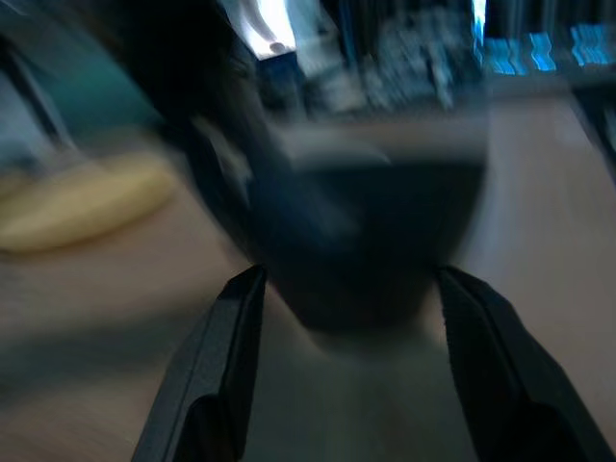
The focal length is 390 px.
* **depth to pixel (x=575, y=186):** 28.3 centimeters
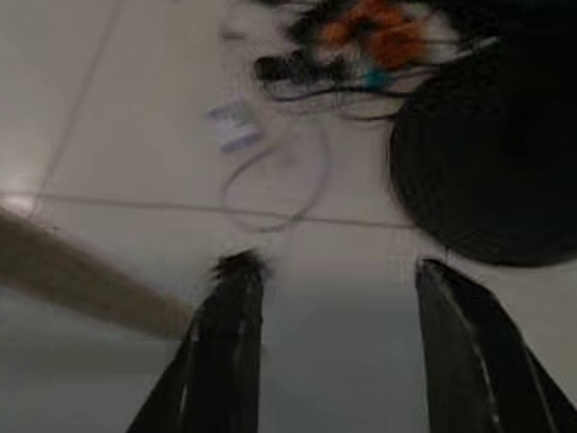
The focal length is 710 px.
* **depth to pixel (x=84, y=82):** 108.2 centimeters
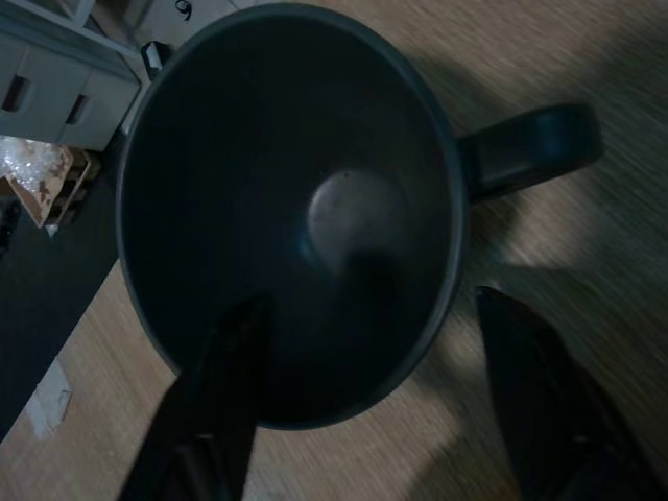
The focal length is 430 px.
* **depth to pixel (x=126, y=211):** 12.5 centimeters
